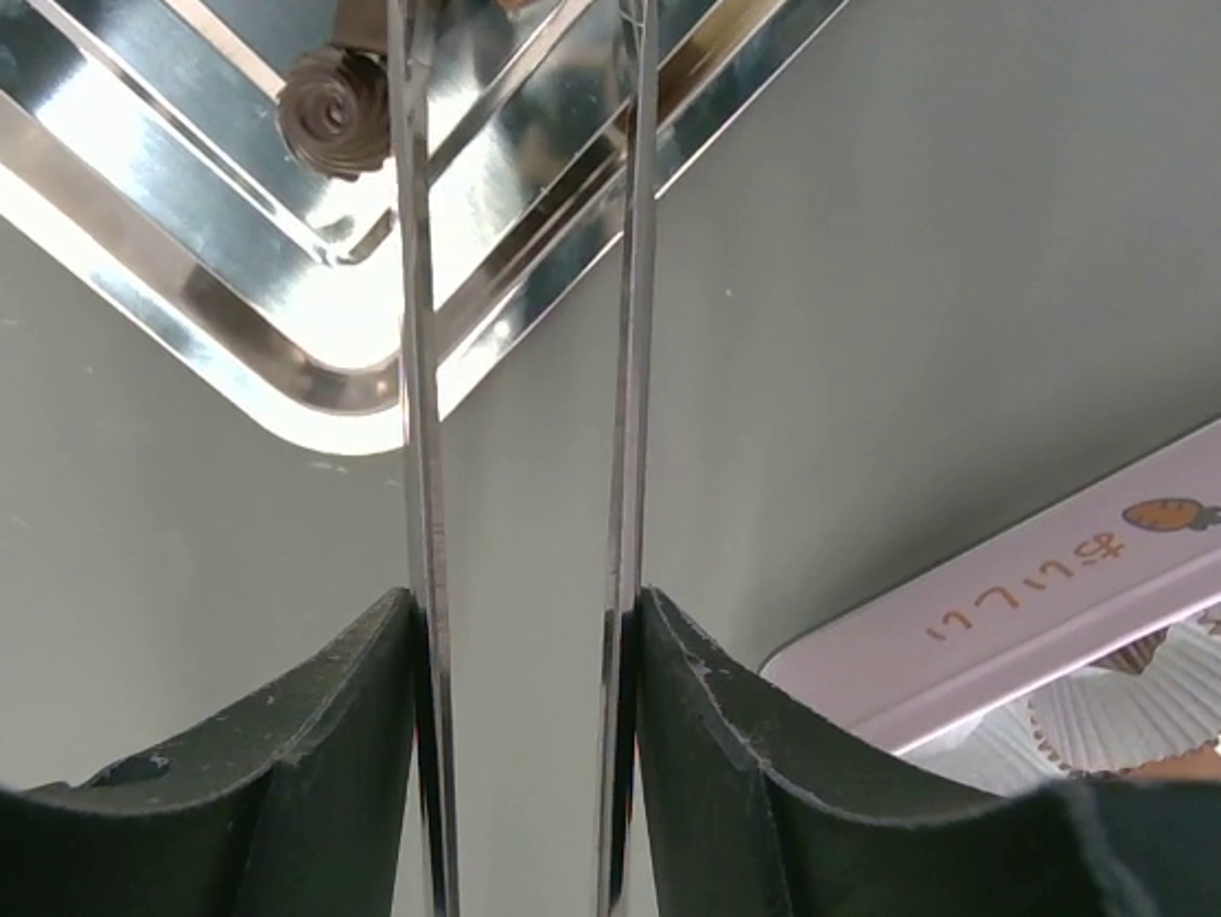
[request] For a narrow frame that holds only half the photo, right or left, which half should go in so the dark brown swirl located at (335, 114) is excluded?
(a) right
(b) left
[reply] a
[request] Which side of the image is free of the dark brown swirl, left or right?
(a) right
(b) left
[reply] a
